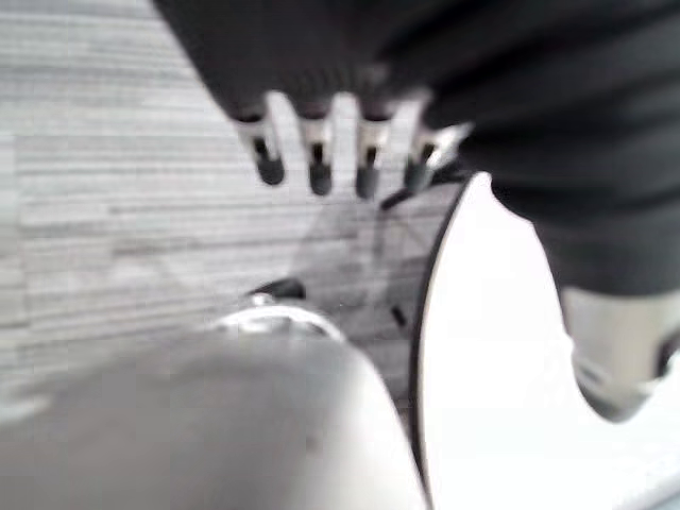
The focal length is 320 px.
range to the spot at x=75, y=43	48.8 centimeters
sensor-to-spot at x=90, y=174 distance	48.4 centimeters
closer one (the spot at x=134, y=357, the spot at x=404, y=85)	The spot at x=404, y=85
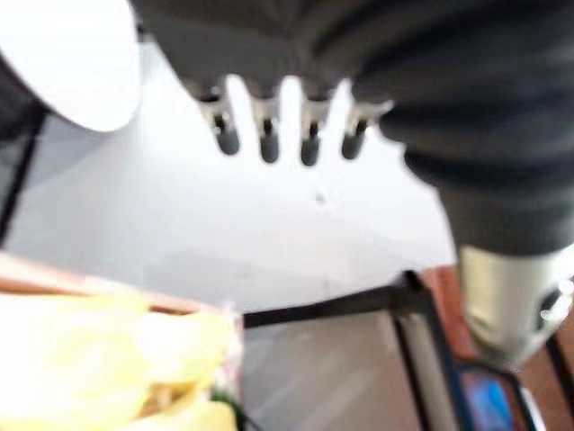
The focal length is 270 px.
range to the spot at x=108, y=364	19.3 centimeters
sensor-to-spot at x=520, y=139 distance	5.4 centimeters
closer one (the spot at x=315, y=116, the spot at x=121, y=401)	The spot at x=315, y=116
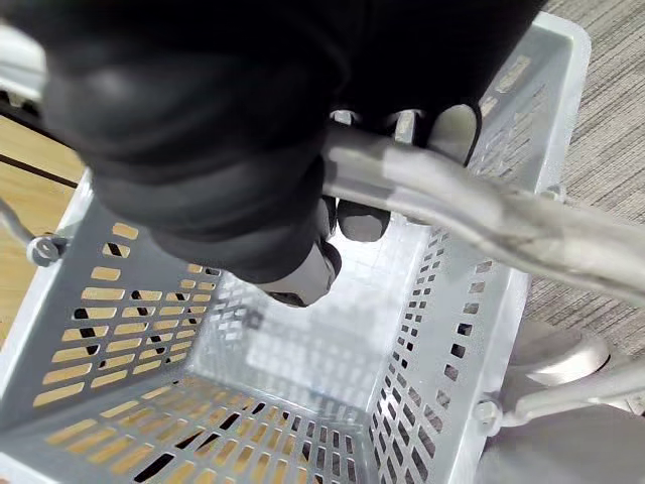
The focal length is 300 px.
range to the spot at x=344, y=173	6.9 centimeters
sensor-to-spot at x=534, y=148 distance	17.6 centimeters
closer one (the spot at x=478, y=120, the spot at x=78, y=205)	The spot at x=478, y=120
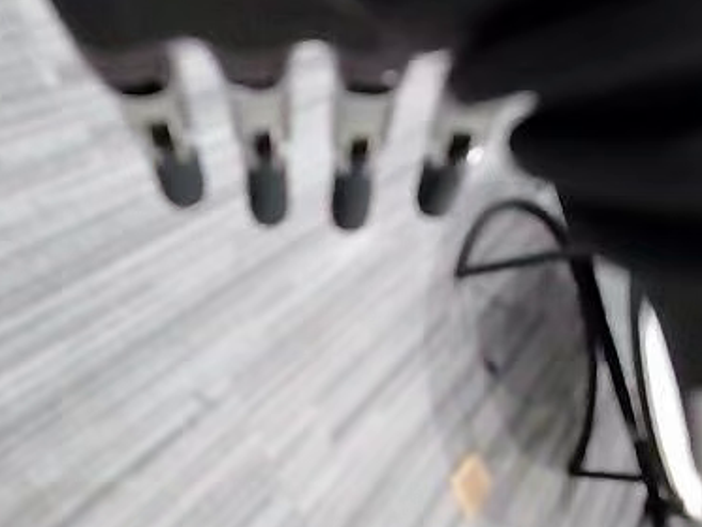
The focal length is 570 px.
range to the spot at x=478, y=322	121.3 centimeters
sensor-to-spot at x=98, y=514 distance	53.4 centimeters
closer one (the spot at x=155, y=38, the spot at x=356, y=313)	The spot at x=155, y=38
